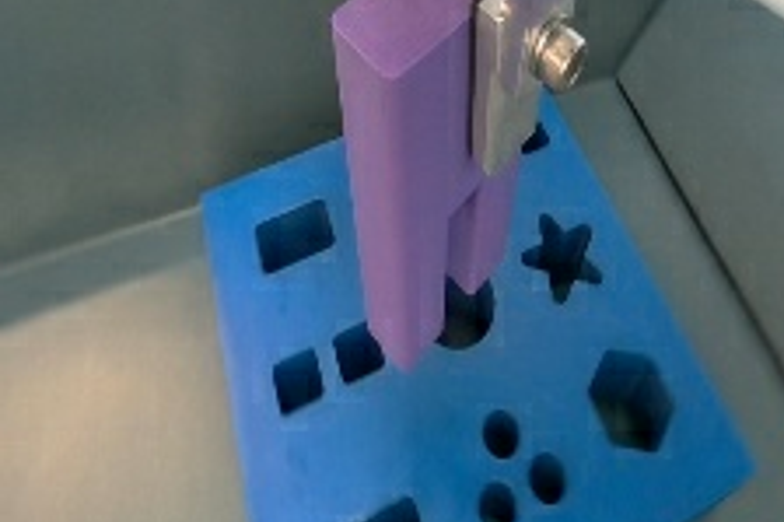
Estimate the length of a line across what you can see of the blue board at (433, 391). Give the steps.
True size ≈ 23.4 cm
Edges: (236, 428), (687, 345)
Apparent size = sqrt((687 - 236)^2 + (428 - 345)^2) = 459 px
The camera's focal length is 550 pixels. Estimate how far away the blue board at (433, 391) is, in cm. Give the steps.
Depth = focal length * true size / apparent size = 550 * 23.4 / 459 = 28.0 cm
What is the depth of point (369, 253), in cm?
15.7
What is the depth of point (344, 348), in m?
0.296
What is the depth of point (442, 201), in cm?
14.8
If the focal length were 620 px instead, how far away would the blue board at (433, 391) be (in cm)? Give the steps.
Depth = focal length * true size / apparent size = 620 * 23.4 / 459 = 31.6 cm
